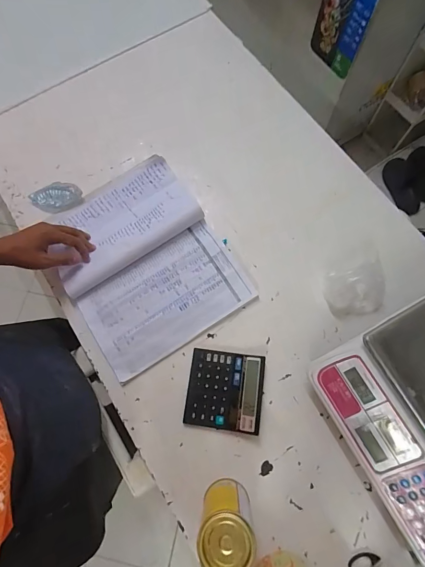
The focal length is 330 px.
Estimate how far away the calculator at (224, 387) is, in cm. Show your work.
Opposite edges: (230, 352), (220, 430)
True size: about 13.6 cm
Size in the image = sqrt((230 - 220)^2 + (430 - 352)^2) = 79 px
Distance = focal length * true size / size in the image = 330 * 13.6 / 79 = 56.8 cm
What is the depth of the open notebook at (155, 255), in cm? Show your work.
Opposite edges: (92, 192), (190, 341)
True size: about 34.3 cm
Size in the image = sqrt((190 - 92)^2 + (341 - 192)^2) = 178 px
Distance = focal length * true size / size in the image = 330 * 34.3 / 178 = 63.6 cm
